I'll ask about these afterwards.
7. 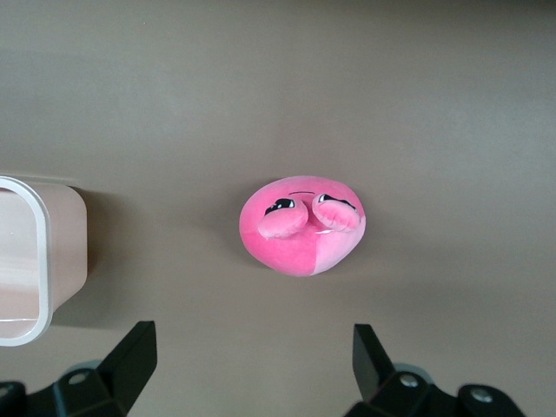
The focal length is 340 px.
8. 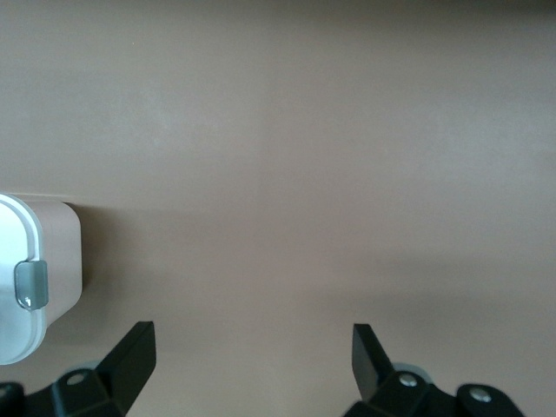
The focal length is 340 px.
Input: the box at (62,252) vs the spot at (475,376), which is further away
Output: The spot at (475,376)
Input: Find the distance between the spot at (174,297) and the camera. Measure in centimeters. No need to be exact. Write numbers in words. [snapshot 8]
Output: Sixty centimetres
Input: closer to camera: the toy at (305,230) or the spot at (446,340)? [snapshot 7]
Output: The toy at (305,230)
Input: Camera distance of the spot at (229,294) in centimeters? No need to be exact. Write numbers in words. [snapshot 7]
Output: Sixty centimetres
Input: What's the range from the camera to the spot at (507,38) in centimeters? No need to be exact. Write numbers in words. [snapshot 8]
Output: Fifty-four centimetres
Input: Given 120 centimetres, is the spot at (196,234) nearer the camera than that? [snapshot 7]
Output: Yes
